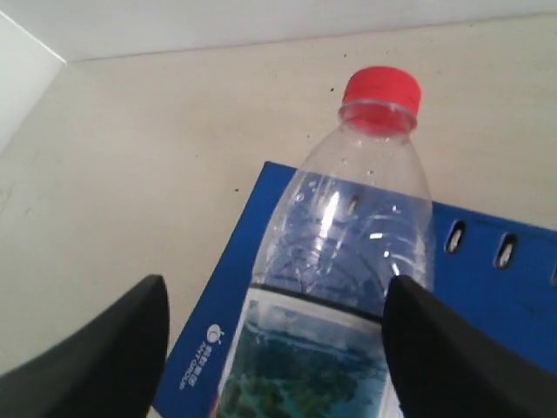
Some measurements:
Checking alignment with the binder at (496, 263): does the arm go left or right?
Right
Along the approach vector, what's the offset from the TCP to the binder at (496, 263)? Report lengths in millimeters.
35 mm
